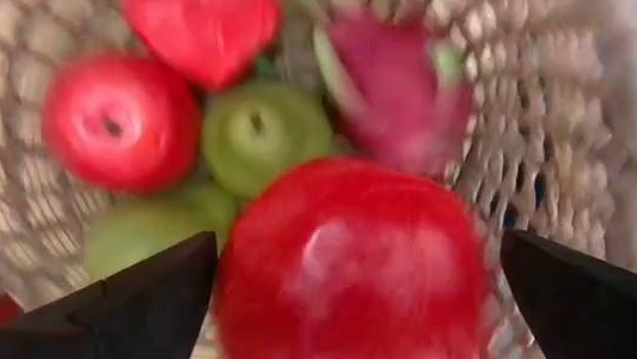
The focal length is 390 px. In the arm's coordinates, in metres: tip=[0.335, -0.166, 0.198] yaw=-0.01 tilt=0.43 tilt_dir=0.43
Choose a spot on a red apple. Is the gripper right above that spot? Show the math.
Red apple: pixel (349, 279)
Going straight down, the gripper lands at: (359, 248)
Error right in the picture ≈ -0.012 m
Error up in the picture ≈ 0.001 m
Picture right, in the arm's axes = (cos(yaw), sin(yaw)) = (cos(-0.01), sin(-0.01)) = (1.000, -0.010)
Picture up, in the arm's axes = (-sin(yaw), cos(yaw)) = (0.010, 1.000)
Move = error right × picture right + error up × picture up = -0.012 × (1.000, -0.010) + 0.001 × (0.010, 1.000) = (-0.012, 0.001) m
Goal = tip + move = (0.335, -0.166) + (-0.012, 0.001) = (0.323, -0.165) m
Length of the move = √((-0.012)² + 0.001²) = 0.012 m
Lined up (within 0.02 m)? 0.012 < 0.02, so yes
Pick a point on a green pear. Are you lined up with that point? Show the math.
Green pear: pixel (261, 135)
Going straight down, the gripper lands at: (359, 248)
Error right in the picture ≈ -0.004 m
Error up in the picture ≈ 0.027 m
Picture right, in the arm's axes = (cos(yaw), sin(yaw)) = (cos(-0.01), sin(-0.01)) = (1.000, -0.010)
Picture up, in the arm's axes = (-sin(yaw), cos(yaw)) = (0.010, 1.000)
Move = error right × picture right + error up × picture up = -0.004 × (1.000, -0.010) + 0.027 × (0.010, 1.000) = (-0.004, 0.027) m
Goal = tip + move = (0.335, -0.166) + (-0.004, 0.027) = (0.331, -0.139) m
Length of the move = √((-0.004)² + 0.027²) = 0.027 m
Lined up (within 0.02 m)? 0.027 ≥ 0.02, so no
